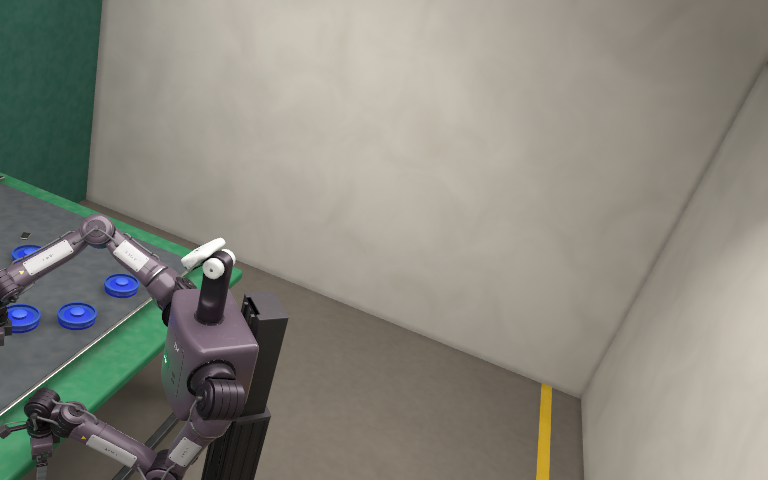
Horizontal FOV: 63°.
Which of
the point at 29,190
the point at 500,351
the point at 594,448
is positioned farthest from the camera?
the point at 500,351

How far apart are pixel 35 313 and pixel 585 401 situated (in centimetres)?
316.2

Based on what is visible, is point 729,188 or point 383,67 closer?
point 729,188

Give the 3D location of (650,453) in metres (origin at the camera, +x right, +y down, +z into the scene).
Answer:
(1.152, 0.923, 2.713)

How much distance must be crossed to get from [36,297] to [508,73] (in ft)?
8.352

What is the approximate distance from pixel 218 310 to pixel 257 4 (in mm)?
2579

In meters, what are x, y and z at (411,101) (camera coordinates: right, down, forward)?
(0.160, -0.808, 3.663)

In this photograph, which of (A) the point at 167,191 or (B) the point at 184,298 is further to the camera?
(A) the point at 167,191

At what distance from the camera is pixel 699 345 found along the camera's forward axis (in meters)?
2.643

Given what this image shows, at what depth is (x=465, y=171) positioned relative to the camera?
3.733 m

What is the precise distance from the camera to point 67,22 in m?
3.710

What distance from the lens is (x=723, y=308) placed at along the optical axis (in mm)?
2554

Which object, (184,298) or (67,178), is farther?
(67,178)

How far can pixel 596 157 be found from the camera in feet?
11.513

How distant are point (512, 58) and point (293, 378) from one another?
2133 millimetres

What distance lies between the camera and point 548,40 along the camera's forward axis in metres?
3.352

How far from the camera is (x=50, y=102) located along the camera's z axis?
3.822 m

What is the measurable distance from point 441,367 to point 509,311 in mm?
560

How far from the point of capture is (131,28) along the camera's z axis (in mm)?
3952

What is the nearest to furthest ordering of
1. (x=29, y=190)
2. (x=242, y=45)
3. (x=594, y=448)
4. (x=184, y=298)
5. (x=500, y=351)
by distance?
1. (x=184, y=298)
2. (x=29, y=190)
3. (x=594, y=448)
4. (x=242, y=45)
5. (x=500, y=351)

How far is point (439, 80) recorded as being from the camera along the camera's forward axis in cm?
357.7

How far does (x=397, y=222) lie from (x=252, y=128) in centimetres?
109.8

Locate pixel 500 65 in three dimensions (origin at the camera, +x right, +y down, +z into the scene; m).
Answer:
(0.642, -0.962, 3.461)
